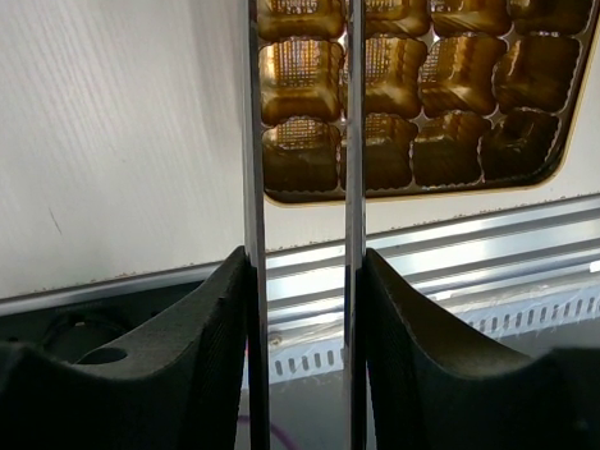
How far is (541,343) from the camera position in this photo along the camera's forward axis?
17.81 inches

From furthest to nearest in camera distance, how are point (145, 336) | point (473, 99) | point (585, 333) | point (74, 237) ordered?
point (585, 333), point (74, 237), point (473, 99), point (145, 336)

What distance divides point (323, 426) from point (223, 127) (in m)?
0.300

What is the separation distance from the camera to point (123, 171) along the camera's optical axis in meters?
0.317

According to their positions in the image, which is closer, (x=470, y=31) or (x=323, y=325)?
(x=470, y=31)

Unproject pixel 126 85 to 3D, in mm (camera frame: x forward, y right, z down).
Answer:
(289, -101, -81)

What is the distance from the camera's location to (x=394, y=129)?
0.281m

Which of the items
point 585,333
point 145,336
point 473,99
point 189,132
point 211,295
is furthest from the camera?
point 585,333

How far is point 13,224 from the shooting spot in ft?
1.072

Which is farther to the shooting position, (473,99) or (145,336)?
(473,99)

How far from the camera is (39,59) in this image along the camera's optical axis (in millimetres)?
276

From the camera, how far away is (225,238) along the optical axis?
0.353 meters

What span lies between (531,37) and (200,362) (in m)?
0.276

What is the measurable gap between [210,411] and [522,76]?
0.280 metres

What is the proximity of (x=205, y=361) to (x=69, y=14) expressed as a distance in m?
0.254

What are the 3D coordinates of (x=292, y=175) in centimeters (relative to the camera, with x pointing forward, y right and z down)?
(28.7, -0.4, -2.8)

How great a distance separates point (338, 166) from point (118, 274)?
0.584 ft

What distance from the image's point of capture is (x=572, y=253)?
40.2cm

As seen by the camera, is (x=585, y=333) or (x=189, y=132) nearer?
(x=189, y=132)

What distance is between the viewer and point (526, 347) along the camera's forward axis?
17.82 inches

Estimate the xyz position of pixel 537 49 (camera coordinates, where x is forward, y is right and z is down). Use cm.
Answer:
(27.4, 13.5, -10.0)

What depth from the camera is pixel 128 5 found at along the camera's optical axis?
0.266 metres

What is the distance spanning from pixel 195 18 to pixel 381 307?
0.759 feet
